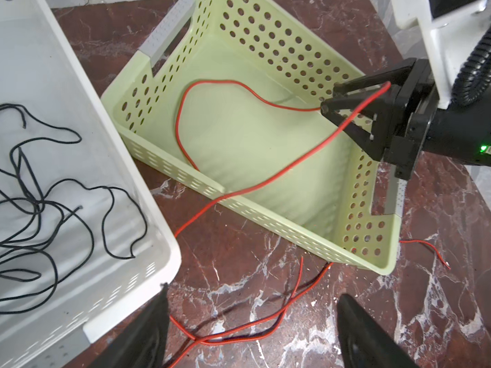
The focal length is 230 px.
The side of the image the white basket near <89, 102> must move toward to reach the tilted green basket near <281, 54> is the right.
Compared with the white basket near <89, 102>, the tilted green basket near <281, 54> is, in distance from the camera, farther.
